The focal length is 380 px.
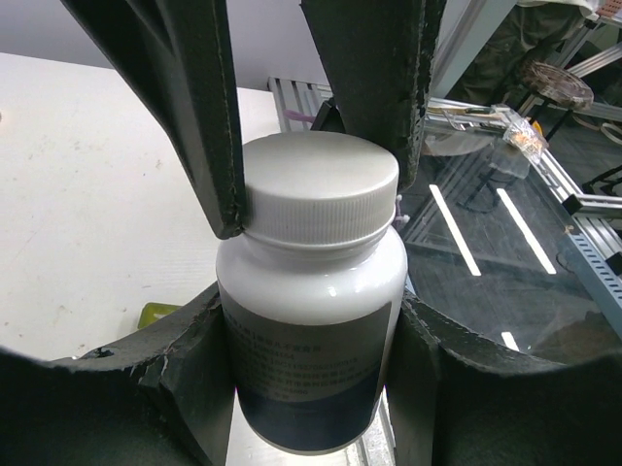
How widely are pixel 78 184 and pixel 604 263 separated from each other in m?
0.751

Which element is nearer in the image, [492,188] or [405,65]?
[405,65]

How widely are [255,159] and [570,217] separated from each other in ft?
2.420

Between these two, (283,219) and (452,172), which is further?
(452,172)

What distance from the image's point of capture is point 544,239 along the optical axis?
0.600 metres

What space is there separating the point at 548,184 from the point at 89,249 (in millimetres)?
752

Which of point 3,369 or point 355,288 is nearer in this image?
point 3,369

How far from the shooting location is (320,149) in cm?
9.0

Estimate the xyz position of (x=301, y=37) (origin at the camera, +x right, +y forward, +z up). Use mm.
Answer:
(-16, 639, 337)

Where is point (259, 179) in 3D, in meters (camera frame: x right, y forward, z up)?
(-0.011, 0.078, 0.012)

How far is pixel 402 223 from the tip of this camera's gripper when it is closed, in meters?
0.402

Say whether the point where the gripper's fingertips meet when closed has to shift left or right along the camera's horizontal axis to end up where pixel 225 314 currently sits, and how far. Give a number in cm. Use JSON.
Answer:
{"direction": "left", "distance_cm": 2.2}

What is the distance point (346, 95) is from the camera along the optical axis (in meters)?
0.104

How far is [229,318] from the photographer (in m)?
0.097

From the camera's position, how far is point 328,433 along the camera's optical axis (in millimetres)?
106

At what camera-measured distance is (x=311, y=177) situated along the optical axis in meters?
0.079

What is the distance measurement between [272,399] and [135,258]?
1.073 ft

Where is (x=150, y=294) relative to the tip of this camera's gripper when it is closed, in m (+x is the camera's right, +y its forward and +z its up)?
(-0.153, 0.212, -0.037)

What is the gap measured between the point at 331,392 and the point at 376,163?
5.8cm

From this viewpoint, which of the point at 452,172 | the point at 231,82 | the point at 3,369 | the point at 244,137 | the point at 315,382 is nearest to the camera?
the point at 3,369

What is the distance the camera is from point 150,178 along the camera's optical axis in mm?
452

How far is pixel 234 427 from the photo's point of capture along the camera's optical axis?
12.17 inches

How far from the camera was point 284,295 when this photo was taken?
0.083m

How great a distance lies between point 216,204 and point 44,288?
0.345m

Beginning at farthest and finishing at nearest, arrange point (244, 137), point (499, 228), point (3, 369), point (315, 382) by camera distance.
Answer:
point (499, 228) → point (244, 137) → point (315, 382) → point (3, 369)

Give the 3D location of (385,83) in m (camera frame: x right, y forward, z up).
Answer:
(0.017, 0.090, 0.036)

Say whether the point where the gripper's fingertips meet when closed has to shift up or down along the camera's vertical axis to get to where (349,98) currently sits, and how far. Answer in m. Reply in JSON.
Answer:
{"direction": "up", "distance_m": 0.056}
